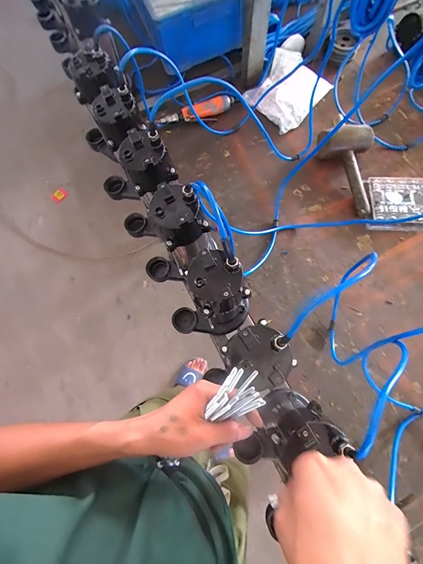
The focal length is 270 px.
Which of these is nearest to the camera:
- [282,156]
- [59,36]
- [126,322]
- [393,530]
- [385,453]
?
[393,530]

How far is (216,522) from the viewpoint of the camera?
0.388 meters

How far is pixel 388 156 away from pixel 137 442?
90.8 centimetres

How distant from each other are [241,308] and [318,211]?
35.7 cm

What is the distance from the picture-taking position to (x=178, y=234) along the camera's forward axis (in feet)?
1.536

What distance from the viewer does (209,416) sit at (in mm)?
311

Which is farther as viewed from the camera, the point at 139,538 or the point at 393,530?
the point at 139,538

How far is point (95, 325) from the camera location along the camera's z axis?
1495mm

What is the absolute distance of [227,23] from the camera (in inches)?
30.04

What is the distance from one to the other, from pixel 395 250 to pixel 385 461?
466 mm

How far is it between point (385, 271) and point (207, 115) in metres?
0.642

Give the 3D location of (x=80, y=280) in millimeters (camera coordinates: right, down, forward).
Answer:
(-768, -6, 1568)

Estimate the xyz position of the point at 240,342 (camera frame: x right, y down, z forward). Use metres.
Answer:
(0.040, 0.084, 0.374)

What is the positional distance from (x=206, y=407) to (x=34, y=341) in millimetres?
1587

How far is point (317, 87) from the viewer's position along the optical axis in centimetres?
79.2

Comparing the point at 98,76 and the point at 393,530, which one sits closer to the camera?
the point at 393,530

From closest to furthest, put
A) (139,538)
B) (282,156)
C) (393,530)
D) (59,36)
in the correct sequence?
(393,530) → (139,538) → (282,156) → (59,36)

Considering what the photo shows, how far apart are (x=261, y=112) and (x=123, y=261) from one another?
3.662 feet

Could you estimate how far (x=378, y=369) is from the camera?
0.574 m

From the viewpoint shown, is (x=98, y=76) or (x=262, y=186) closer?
(x=98, y=76)

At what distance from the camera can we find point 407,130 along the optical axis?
794mm

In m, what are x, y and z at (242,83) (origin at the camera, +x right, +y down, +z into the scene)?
(0.097, -0.630, 0.849)

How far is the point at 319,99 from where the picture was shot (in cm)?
81.1
